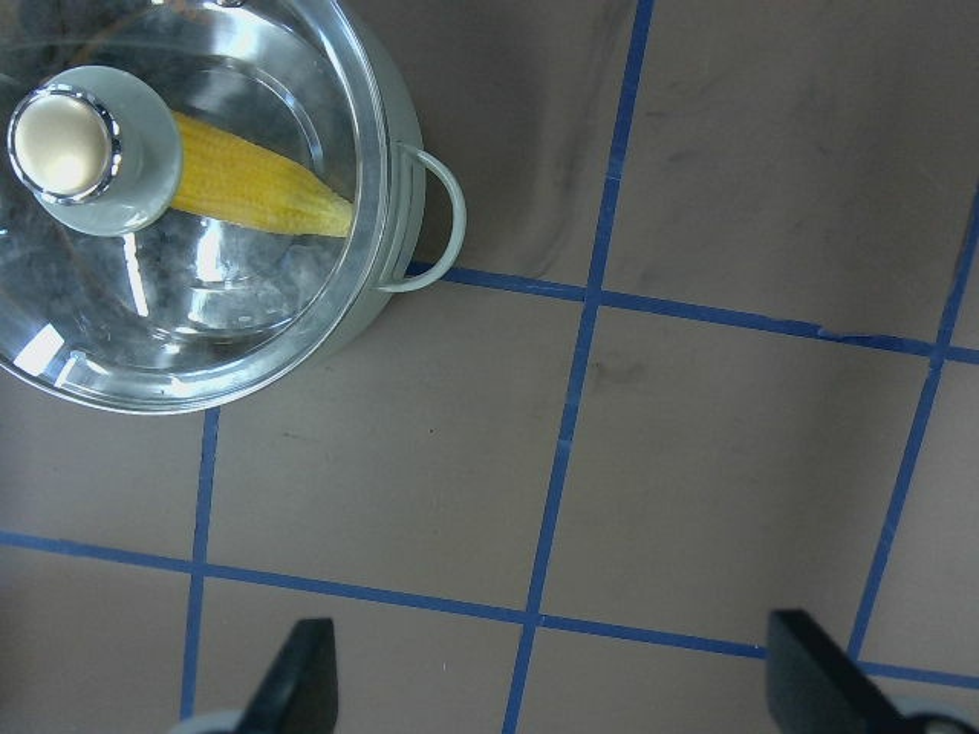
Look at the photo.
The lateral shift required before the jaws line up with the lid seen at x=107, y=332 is 8.7 inches left.
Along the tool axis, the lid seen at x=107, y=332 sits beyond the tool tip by 8.9 inches.
